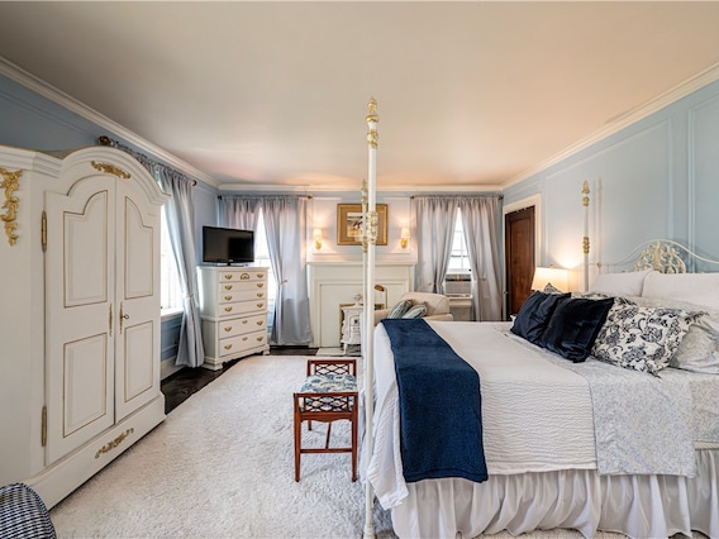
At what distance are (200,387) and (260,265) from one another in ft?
7.34

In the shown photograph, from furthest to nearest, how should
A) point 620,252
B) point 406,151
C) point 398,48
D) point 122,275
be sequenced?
point 406,151
point 620,252
point 122,275
point 398,48

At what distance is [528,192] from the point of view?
454 centimetres

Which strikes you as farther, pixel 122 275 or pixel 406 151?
pixel 406 151

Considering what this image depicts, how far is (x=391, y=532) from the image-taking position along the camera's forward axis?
1635mm

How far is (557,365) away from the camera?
180 centimetres

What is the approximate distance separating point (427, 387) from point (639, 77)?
247 centimetres

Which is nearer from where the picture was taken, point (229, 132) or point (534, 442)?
point (534, 442)

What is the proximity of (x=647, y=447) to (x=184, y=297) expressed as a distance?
14.0ft

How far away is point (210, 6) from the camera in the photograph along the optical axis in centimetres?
163

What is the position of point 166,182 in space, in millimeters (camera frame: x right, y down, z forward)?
(-2177, -981, 3853)

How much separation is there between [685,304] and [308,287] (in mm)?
4246

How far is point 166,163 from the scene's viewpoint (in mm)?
3929

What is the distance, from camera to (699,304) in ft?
6.23

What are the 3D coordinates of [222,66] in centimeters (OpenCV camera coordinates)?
(-85, -126, 211)

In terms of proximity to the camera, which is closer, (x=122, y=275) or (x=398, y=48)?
(x=398, y=48)

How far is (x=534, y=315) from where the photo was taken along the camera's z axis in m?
2.41

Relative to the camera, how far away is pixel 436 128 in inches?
120

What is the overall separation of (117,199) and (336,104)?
166cm

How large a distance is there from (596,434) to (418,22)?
2.16 metres

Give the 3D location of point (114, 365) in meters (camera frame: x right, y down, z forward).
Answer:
(-1.58, 0.62, 2.21)

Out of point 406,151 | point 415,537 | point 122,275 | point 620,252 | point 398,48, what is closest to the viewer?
point 415,537

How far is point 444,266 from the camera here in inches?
204
